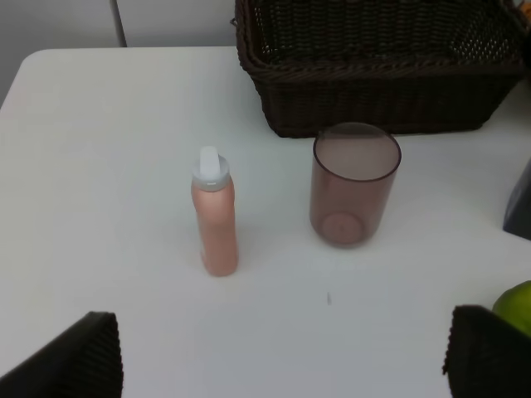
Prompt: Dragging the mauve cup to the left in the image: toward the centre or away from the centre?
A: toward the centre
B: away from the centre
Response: A

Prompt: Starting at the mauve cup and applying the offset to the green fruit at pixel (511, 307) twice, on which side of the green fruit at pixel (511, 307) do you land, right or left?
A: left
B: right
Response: B

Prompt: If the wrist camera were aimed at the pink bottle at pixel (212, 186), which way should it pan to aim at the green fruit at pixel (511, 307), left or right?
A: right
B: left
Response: A

